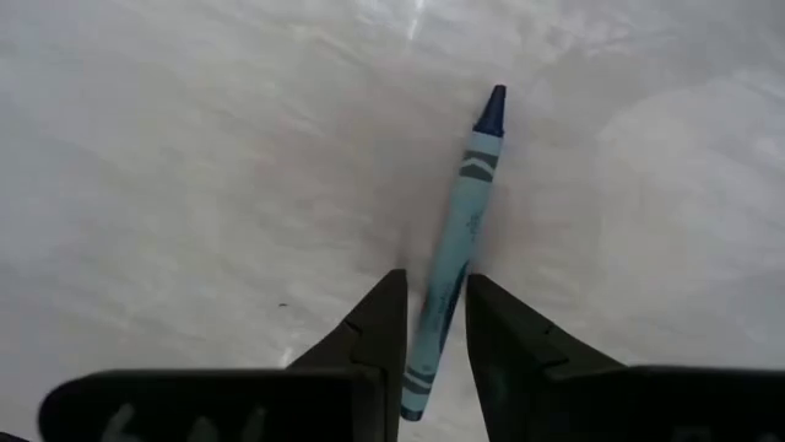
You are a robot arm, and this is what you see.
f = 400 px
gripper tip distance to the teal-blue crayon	2 cm.
